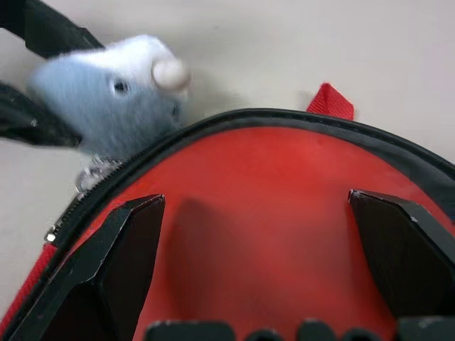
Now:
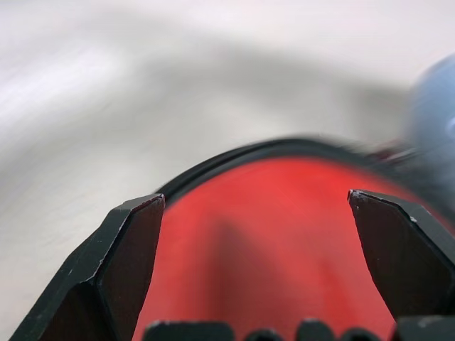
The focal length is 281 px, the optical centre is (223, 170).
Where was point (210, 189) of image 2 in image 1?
[160, 170]
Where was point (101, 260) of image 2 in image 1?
on the gripper
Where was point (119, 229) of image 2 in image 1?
on the gripper
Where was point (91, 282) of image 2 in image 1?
on the gripper
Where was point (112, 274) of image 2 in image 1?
on the gripper
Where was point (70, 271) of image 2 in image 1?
on the gripper
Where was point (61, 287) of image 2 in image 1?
on the gripper
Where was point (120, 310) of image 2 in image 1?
on the gripper
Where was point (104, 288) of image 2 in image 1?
on the gripper
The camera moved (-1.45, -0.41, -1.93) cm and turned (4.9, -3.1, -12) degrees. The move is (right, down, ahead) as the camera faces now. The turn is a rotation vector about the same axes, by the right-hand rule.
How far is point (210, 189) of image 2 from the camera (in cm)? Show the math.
Same point in image 1: (160, 170)
Lens distortion: small
With the camera's turn undone = (160, 170) rotated by (-4.9, 3.1, 12) degrees = (174, 182)
Parallax in x = 174 - 210 = -36 px
Pixels from centre = 174 - 223 = -49 px
Depth = (focal length * move right - pixels from centre * move ahead) / parallax = (281 * (-1.45) - (-49) * (-1.93)) / (-36) = (-407.45 - 94.57) / (-36) = -502.02 / (-36) = 13.9 cm
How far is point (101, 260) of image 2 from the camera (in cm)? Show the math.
Same point in image 1: it moves with the camera, so can't triangulate
Depth by eye ~ 6.2 cm
